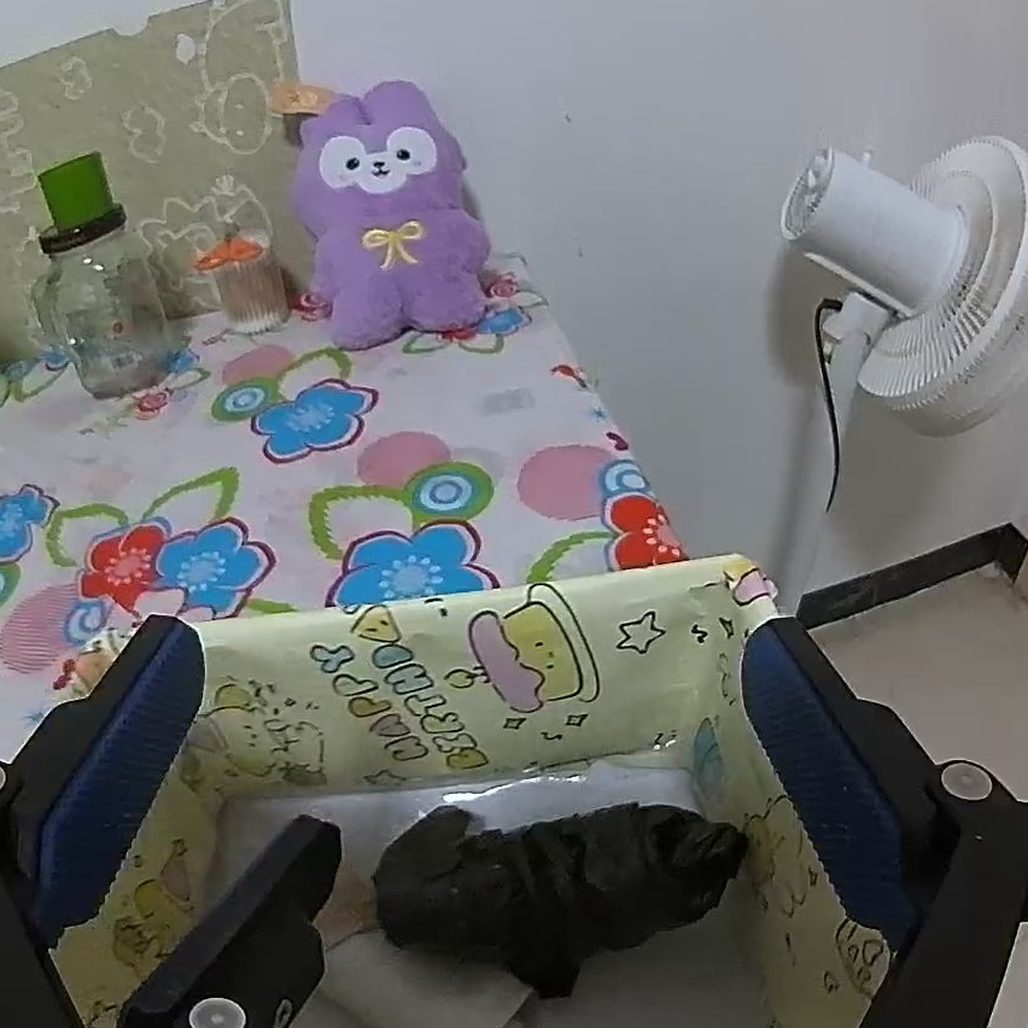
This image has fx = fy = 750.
Operator: In a swap of the purple plush rabbit and the white floor fan, is the white floor fan's trip across the image toward the right or left?
Robot: Left
Operator: Taking x as the pixel column, increasing rightward, which object would argmin over x return: the purple plush rabbit or the white floor fan?
Robot: The purple plush rabbit
